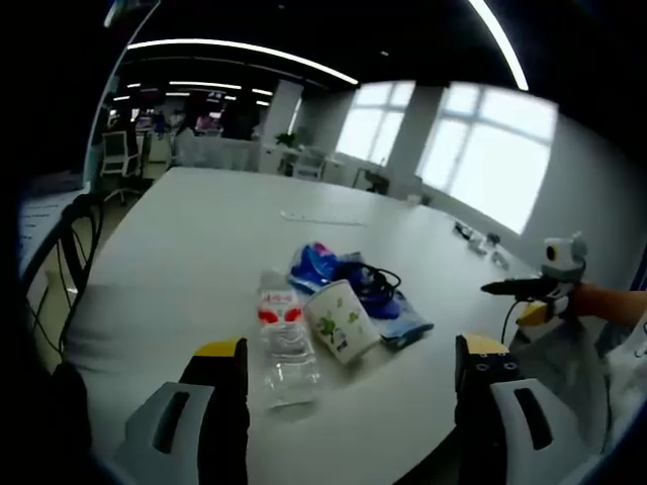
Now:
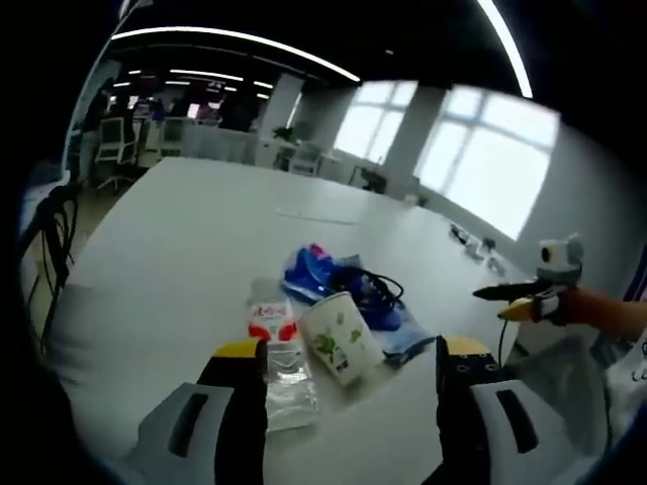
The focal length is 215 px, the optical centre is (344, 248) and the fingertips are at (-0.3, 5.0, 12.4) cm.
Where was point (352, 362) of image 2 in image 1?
[350, 342]
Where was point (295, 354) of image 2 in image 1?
[299, 331]
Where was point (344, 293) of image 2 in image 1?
[342, 281]
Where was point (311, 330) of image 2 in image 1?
[315, 314]
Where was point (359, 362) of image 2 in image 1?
[357, 343]
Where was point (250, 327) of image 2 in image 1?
[259, 312]
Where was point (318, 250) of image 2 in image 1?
[321, 247]
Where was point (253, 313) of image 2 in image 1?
[262, 300]
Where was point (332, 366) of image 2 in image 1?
[332, 346]
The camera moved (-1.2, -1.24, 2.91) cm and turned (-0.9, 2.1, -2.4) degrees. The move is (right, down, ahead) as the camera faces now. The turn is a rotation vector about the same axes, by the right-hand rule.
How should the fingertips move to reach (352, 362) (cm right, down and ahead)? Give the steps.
Same point in image 1: (350, 342)
Lens distortion: too large to triangulate
Depth ~ 18.0 cm
Right of the camera ~ 0.7 cm
Down from the camera ~ 10.5 cm
From the fingertips = (right, down, depth) - fingertips = (0.7, 10.5, 18.0) - (-0.3, 5.0, 12.4) = (1.0, 5.5, 5.6) cm
Between the fingers? no
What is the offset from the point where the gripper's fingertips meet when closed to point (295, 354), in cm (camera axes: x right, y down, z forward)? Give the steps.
Same point in image 1: (299, 331)
Lens distortion: too large to triangulate
Depth ~ 15.6 cm
Right of the camera ~ -4.0 cm
Down from the camera ~ 8.5 cm
From the fingertips = (right, down, depth) - fingertips = (-4.0, 8.5, 15.6) - (-0.3, 5.0, 12.4) = (-3.7, 3.5, 3.2) cm
Between the fingers? no
